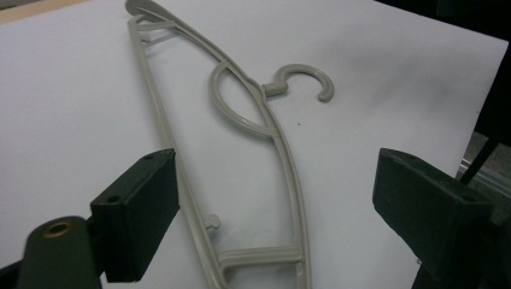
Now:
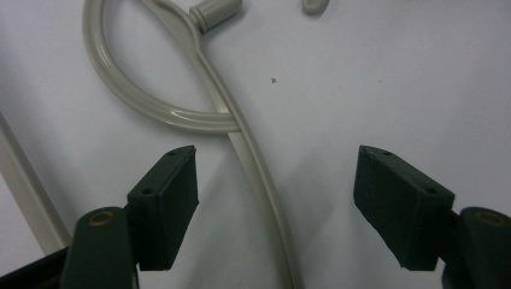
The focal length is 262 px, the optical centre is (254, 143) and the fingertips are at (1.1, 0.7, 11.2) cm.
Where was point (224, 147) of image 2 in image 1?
[269, 144]
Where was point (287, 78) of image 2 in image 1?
[306, 124]
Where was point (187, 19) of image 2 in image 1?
[261, 88]
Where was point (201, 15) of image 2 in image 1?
[268, 88]
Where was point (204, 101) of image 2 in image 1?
[261, 122]
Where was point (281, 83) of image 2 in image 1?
[303, 126]
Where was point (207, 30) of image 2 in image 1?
[268, 96]
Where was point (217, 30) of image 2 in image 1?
[273, 98]
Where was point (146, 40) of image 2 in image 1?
[236, 93]
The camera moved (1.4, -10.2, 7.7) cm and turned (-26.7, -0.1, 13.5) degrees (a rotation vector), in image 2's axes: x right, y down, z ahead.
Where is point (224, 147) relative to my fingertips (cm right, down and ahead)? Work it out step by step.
In image 1: (269, 144)
Lens distortion: small
Without the rotation = (269, 144) rotated by (26.7, 0.1, -13.5) degrees = (255, 9)
Shift in y = 9 − 147 = -138 px
Pixels from centre = 9 − 143 = -134 px
Depth = (focal length × move down − pixels from centre × move ahead) / shift = (262 × (-10.2) − (-134) × 7.7) / (-138) = (-2672.4 − (-1031.8)) / (-138) = -1640.6 / (-138) = 11.9 cm
Right of the camera = (x − centre x) × depth / focal length = (224 − 254) × 11.9 / 262 = -1.4 cm
Down from the camera = (y − centre y) × depth / focal length = (147 − 143) × 11.9 / 262 = 0.2 cm
Offset = (right, down, depth) − fingertips = (-1.4, 0.2, 11.9) − (1.1, 0.7, 11.2) = (-2.5, -0.5, 0.7) cm
Between the fingers? maybe
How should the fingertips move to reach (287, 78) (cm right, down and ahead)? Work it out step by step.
In image 1: (306, 124)
Lens distortion: small
Without the rotation = (306, 124) rotated by (26.7, 0.1, -13.5) degrees = (292, -27)
Shift in y = -27 − 78 = -105 px
Pixels from centre = -27 − 143 = -170 px
Depth = (focal length × move down − pixels from centre × move ahead) / shift = (262 × (-10.2) − (-170) × 7.7) / (-105) = (-2672.4 − (-1309)) / (-105) = -1363.4 / (-105) = 13.0 cm
Right of the camera = (x − centre x) × depth / focal length = (287 − 254) × 13.0 / 262 = 1.6 cm
Down from the camera = (y − centre y) × depth / focal length = (78 − 143) × 13.0 / 262 = -3.2 cm
Offset = (right, down, depth) − fingertips = (1.6, -3.2, 13.0) − (1.1, 0.7, 11.2) = (0.5, -3.9, 1.8) cm
Between the fingers? no
